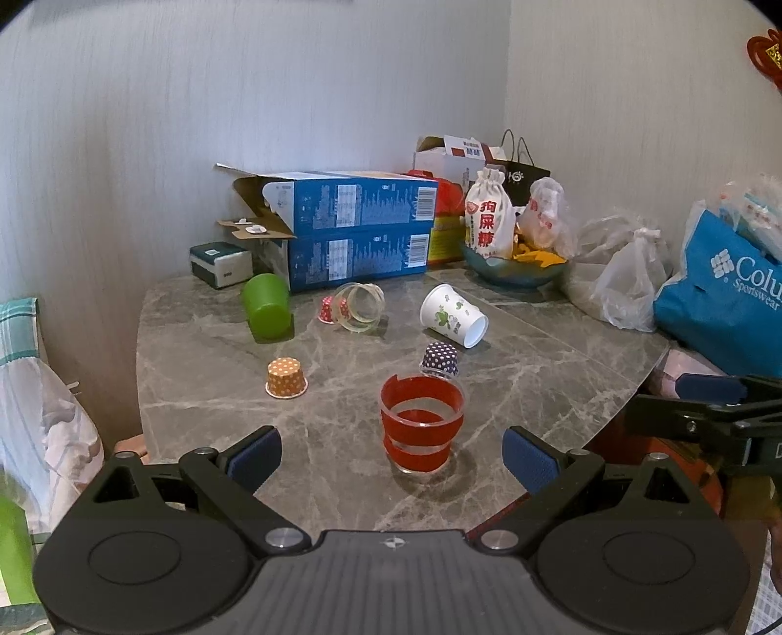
1. What's the red cup located at (422, 409)'s width? (Unit: m) No need to be exact.
0.06 m.
2. Which lies at a shorter distance from the camera: the white paper cup located at (446, 311) or the red cup located at (422, 409)?
The red cup.
